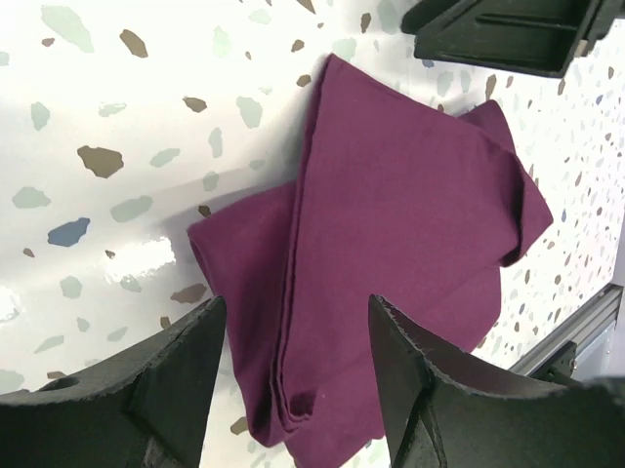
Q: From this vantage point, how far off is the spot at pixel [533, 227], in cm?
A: 31.5cm
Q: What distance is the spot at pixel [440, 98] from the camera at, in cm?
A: 31.6cm
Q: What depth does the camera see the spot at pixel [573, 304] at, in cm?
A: 61.0cm
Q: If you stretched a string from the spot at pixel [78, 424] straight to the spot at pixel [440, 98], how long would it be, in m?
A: 0.327m
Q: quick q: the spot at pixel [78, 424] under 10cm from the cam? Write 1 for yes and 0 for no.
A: 1
